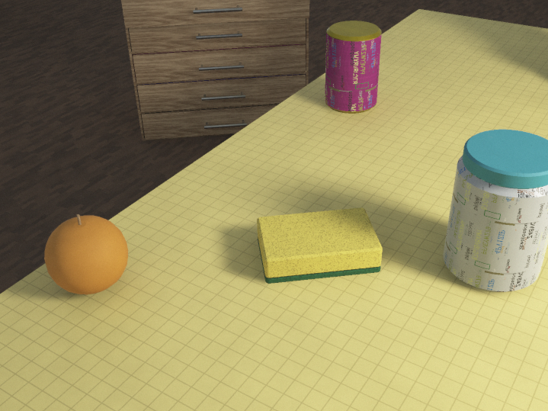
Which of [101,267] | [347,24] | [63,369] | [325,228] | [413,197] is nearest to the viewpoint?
[63,369]

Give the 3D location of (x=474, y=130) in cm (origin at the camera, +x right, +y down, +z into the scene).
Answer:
(26.5, -9.9, 85.8)

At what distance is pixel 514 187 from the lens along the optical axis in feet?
1.734

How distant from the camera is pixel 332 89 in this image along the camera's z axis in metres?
0.900

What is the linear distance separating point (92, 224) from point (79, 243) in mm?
24

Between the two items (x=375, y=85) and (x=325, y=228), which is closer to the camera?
(x=325, y=228)

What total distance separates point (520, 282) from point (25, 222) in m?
1.572

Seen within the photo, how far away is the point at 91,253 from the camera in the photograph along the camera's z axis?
563 millimetres

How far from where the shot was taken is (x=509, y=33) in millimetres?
1170

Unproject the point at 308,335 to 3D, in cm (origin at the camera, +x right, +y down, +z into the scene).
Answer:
(2.9, 11.0, 55.3)

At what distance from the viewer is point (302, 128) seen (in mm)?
875

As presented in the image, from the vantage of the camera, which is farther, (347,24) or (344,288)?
(347,24)

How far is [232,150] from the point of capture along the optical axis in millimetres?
828

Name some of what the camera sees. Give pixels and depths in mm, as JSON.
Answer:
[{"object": "can", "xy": [352, 66], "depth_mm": 867}, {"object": "sponge", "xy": [318, 245], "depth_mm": 610}, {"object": "jar", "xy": [503, 209], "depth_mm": 538}]

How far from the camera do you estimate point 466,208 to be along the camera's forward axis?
1.848 feet

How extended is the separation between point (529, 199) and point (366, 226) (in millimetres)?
159

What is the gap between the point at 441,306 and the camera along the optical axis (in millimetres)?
579

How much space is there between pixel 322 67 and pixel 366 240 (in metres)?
2.249
